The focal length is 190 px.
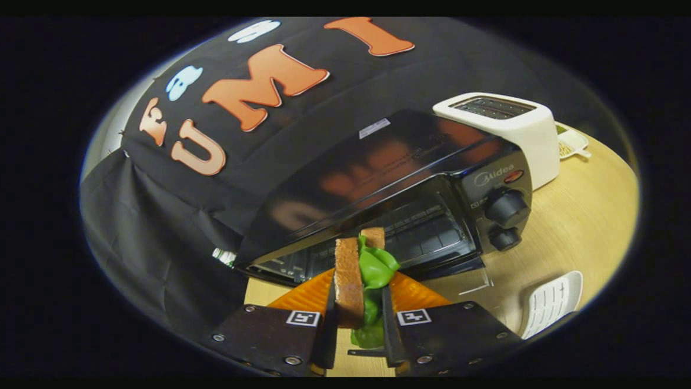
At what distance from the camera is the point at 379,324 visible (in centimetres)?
8.9

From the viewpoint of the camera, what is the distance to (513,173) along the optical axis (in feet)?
0.309

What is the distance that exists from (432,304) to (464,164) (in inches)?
3.79

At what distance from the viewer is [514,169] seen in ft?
0.303

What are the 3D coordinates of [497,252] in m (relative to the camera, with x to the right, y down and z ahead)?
(0.191, 0.082, 0.175)

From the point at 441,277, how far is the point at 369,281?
0.163 metres

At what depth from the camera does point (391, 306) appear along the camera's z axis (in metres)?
0.080

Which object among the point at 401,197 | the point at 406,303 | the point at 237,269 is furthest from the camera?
the point at 237,269

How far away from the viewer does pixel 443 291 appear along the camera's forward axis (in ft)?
0.642

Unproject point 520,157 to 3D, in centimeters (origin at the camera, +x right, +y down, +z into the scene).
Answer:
(11.4, -3.1, 8.5)

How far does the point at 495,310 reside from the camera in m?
0.128

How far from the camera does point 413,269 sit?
8.97 inches

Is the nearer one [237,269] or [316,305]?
[316,305]

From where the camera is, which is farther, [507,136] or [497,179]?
[507,136]

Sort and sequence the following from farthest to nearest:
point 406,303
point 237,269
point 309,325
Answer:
point 237,269 > point 406,303 > point 309,325

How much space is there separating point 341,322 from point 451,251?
175 millimetres

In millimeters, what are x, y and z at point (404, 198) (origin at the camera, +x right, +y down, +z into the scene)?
(39, 3, 125)

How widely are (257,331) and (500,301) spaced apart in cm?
24.3

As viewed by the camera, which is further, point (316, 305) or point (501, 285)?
point (501, 285)

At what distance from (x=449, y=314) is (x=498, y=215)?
0.094m

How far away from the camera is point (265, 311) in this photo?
6.7cm

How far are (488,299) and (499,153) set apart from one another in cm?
19.5

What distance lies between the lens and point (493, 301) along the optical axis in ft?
0.457
